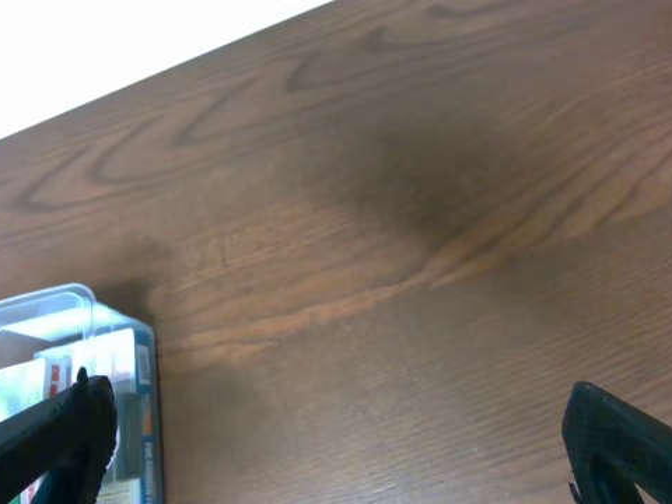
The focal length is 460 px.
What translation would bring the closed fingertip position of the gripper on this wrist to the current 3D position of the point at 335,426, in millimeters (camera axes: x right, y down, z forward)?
(-1, 105, 268)

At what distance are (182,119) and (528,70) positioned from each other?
1.189 ft

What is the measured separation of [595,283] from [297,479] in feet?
0.93

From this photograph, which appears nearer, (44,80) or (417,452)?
(417,452)

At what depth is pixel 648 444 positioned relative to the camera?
69mm

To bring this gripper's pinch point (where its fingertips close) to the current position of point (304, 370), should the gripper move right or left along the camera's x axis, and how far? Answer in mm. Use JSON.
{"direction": "left", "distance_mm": 27}

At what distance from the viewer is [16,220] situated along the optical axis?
1.649 ft

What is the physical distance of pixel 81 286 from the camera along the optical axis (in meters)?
0.35

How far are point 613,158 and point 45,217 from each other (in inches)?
22.45

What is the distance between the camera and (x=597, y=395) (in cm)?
8.3

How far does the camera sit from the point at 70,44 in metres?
0.46

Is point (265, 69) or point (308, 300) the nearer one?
point (308, 300)

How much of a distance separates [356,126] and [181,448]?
1.098ft

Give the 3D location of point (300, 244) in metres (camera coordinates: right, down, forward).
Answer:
(-0.033, -0.007, 0.422)

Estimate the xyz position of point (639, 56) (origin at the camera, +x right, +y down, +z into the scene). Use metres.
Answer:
(0.282, -0.182, 0.416)

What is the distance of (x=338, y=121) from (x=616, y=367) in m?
0.33

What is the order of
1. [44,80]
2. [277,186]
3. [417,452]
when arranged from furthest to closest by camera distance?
[44,80]
[277,186]
[417,452]

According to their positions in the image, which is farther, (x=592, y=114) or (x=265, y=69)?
(x=265, y=69)

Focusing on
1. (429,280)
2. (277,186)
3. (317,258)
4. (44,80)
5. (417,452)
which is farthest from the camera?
(44,80)

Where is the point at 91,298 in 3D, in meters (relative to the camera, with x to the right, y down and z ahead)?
(-0.189, 0.036, 0.352)

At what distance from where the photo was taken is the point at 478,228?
393 millimetres

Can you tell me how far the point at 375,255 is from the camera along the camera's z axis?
1.324ft

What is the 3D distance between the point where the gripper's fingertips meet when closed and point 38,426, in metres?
0.05

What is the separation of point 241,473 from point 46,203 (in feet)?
1.19

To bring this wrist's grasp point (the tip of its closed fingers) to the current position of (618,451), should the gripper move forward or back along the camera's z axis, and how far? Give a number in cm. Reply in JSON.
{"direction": "back", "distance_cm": 2.1}

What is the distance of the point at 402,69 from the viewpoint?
46.4 cm

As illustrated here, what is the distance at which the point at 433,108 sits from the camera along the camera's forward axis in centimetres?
44.1
